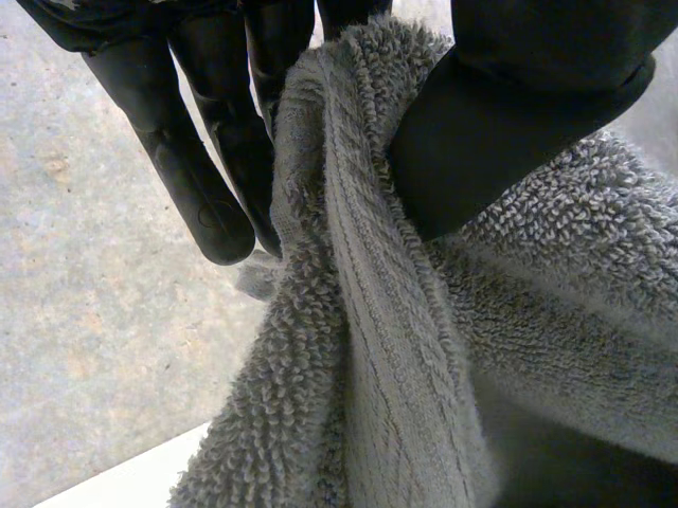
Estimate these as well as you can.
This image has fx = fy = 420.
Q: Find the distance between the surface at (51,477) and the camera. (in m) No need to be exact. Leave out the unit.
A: 0.53
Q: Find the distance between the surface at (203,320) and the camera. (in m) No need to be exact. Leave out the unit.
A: 0.62
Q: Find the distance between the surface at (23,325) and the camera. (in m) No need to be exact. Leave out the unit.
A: 0.53
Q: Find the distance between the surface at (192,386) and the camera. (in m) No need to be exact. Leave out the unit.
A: 0.61
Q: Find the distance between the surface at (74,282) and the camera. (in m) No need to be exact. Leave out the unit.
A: 0.55
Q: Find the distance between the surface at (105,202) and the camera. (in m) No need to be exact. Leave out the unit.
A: 0.57
